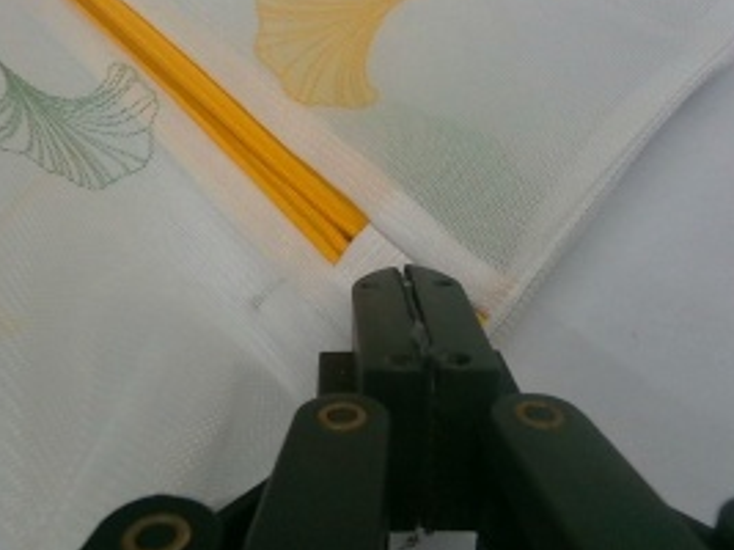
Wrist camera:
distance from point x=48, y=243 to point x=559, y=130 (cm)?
About 10.7 cm.

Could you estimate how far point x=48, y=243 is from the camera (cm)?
About 12.2 cm.

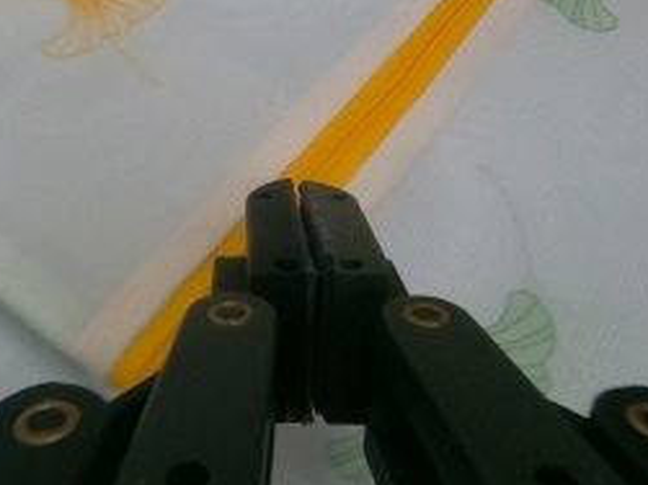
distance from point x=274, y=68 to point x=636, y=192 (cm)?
About 10.5 cm.

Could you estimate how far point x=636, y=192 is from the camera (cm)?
About 16.4 cm.

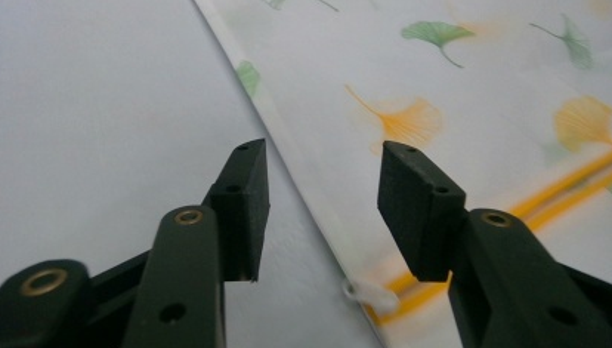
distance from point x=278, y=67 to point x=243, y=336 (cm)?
About 15.2 cm.

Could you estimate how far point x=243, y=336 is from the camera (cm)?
About 12.9 cm.

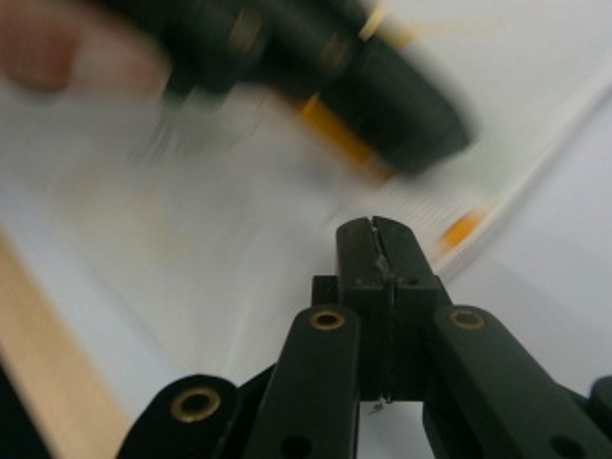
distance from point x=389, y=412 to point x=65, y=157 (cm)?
About 16.7 cm.

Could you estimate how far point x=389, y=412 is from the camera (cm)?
About 9.9 cm.

